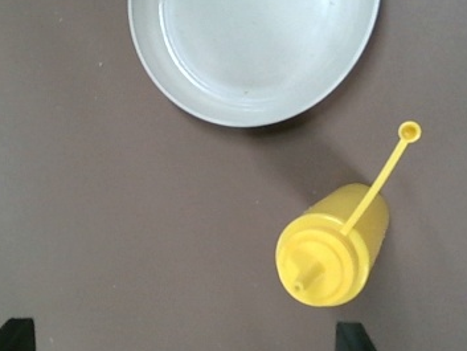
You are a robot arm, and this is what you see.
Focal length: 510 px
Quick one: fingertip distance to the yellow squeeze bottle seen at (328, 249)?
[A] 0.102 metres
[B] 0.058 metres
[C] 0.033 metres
[A] 0.102 metres
